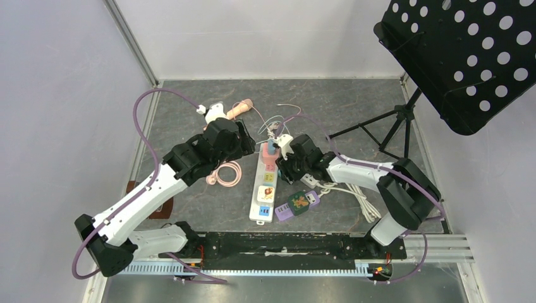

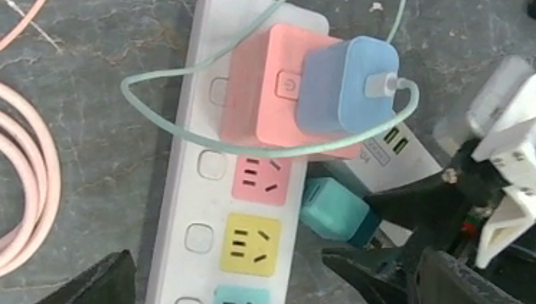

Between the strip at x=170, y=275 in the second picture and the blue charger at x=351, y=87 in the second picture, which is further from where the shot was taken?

the strip

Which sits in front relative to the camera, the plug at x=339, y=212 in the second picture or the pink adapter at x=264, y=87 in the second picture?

the pink adapter

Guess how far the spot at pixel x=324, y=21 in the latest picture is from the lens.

about 384 millimeters

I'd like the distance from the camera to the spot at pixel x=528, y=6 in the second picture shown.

about 486 millimeters

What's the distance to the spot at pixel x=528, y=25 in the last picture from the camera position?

about 486 millimeters

